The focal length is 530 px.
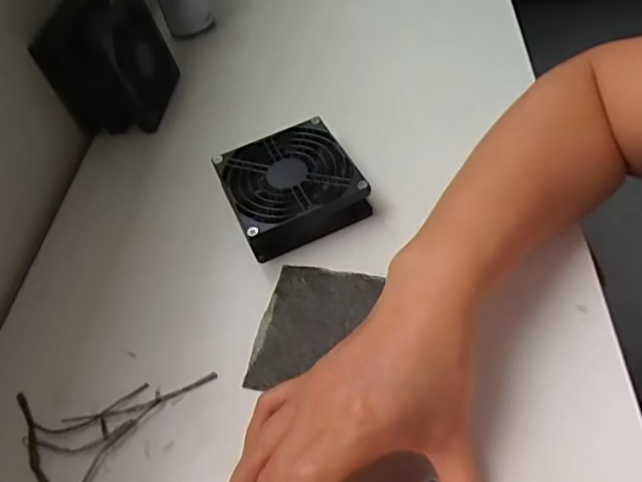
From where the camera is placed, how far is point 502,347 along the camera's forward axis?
1.029 feet

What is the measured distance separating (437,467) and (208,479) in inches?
5.04

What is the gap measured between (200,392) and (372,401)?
0.415 feet

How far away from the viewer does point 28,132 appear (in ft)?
1.55

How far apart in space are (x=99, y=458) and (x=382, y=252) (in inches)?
8.42

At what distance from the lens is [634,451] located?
0.27 meters

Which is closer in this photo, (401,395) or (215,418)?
(401,395)

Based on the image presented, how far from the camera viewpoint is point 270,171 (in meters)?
0.39

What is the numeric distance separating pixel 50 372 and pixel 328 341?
323 mm

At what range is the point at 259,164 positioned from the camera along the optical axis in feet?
1.31

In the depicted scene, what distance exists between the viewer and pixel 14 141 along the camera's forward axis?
0.47m

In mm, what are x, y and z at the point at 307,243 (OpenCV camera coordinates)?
(-10, 2, 380)

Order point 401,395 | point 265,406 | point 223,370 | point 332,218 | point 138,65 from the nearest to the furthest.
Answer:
point 401,395
point 265,406
point 223,370
point 332,218
point 138,65

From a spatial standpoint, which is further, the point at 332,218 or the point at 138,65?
the point at 138,65

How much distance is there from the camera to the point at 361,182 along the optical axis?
0.37 metres

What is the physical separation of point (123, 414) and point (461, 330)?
0.663 ft

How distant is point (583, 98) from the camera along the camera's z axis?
33.6 cm

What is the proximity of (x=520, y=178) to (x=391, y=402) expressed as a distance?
148 mm

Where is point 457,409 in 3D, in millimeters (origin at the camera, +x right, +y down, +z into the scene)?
(66, 81, 256)

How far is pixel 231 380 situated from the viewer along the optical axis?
325 mm

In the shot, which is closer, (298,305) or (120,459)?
(120,459)

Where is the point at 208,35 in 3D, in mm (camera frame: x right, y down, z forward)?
(-122, -222, 579)

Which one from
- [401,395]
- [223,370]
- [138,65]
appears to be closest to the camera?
[401,395]
